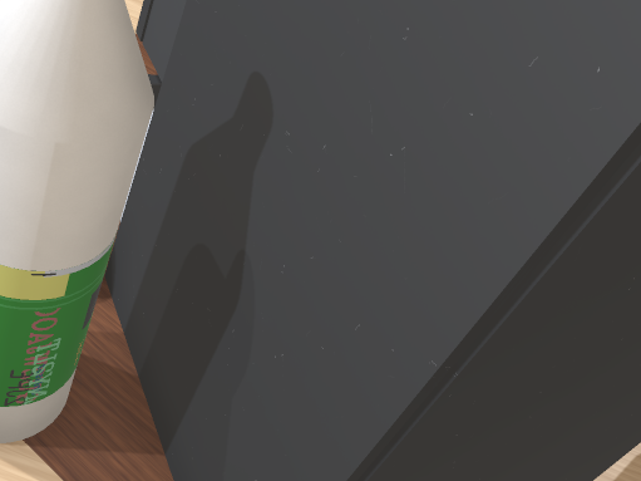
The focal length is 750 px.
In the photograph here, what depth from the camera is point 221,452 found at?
40.7cm

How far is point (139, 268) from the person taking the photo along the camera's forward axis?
49.4 cm

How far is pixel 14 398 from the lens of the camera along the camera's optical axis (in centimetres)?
40.7

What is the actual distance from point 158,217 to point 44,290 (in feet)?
0.400

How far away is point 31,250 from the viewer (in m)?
0.329

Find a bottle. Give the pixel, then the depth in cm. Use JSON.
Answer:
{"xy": [34, 180], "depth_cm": 30.2}

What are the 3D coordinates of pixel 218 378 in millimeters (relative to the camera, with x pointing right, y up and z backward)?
(-55, -74, -405)

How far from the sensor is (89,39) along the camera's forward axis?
28.4cm

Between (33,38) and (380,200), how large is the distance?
0.482ft

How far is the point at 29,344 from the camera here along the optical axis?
37.7cm

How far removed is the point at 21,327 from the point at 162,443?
0.491 feet

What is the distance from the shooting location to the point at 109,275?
0.547 meters

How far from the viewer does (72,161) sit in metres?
0.300

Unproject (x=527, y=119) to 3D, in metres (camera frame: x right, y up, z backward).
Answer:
(0.060, 0.035, -0.227)
